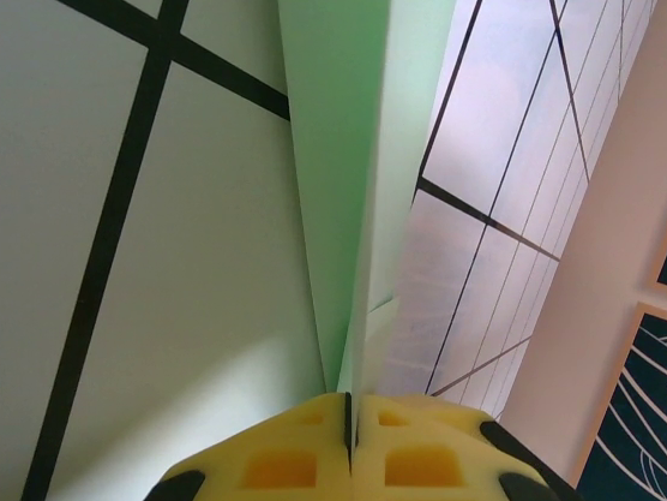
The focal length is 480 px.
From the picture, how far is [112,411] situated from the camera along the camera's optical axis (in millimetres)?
81

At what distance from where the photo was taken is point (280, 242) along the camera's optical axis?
10.3 cm

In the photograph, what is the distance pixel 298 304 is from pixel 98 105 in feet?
0.22

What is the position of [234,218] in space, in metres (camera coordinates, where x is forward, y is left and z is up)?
(0.090, 0.019, 0.006)

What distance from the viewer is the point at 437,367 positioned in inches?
9.84

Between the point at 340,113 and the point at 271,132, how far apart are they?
0.050 feet

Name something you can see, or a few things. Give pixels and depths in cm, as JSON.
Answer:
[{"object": "paper", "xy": [359, 135], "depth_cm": 10.0}]

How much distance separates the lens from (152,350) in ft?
0.28

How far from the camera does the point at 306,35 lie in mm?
85

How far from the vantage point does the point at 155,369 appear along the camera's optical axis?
0.09 meters

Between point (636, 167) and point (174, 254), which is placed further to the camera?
point (636, 167)

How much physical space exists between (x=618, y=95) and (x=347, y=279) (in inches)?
21.72

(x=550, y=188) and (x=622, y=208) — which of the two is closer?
(x=550, y=188)

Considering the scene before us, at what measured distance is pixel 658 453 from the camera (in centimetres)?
57.5

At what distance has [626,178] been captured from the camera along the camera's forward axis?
60.5 cm

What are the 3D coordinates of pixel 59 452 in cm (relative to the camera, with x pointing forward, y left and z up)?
(7.5, 4.3, -3.2)

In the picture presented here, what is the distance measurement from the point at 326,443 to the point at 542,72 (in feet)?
0.74
